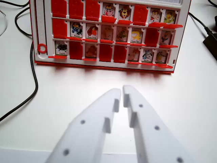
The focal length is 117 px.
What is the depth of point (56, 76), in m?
0.249
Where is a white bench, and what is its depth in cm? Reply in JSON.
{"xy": [190, 98], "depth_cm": 25.0}
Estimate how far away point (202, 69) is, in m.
0.295
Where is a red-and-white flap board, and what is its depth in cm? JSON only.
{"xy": [108, 34], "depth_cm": 24.7}
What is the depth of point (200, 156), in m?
0.194
